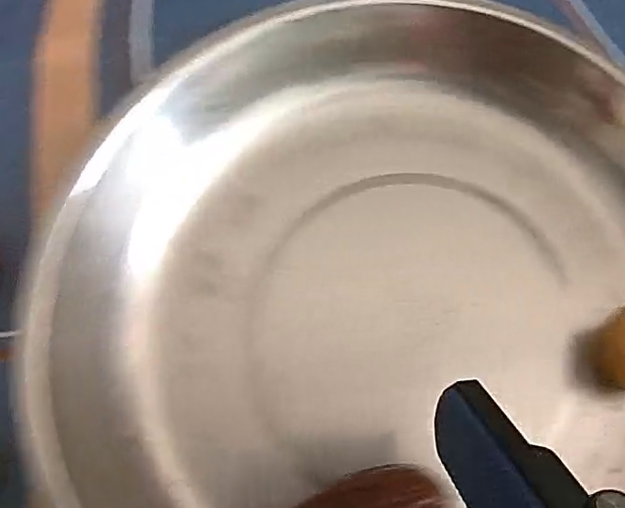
Relative to the camera, is point 230,68 nearer than point 536,5? Reply YES or NO.

YES

For my depth test, please say which of point 611,460 and point 264,23 is the farther object.

Point 264,23 is the farther one.

Could you work out the distance between point 320,257 and point 460,320 (mm)?

Roughly 50 millimeters in a straight line.

Distance of point 618,346 from the lens (mm)?

160 millimeters.

How far into the scene is point 320,257, counting from the camera (mm)?

189 millimeters.

Straight-line distance, point 264,23 to point 536,5 (mm)?

Close to 132 millimeters.

